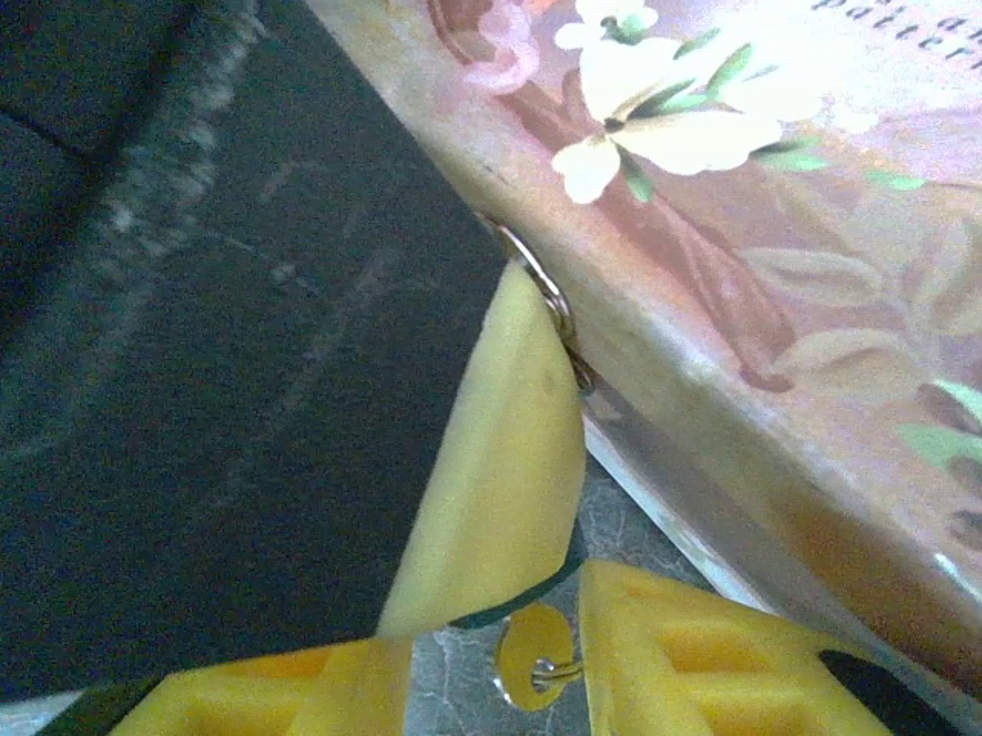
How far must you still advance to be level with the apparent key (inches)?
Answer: 0.7 inches
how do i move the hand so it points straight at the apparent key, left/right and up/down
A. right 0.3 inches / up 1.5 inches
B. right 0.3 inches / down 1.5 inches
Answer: B.
